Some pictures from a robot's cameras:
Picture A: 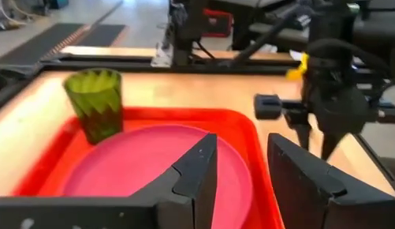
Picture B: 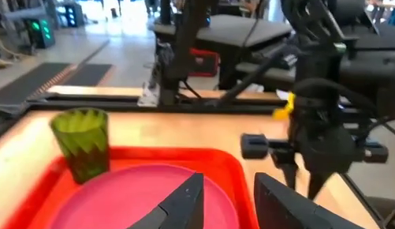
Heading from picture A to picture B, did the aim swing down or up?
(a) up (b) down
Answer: (a)
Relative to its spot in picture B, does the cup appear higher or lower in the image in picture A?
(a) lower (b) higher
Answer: (b)
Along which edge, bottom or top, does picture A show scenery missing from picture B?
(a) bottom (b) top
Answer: (a)
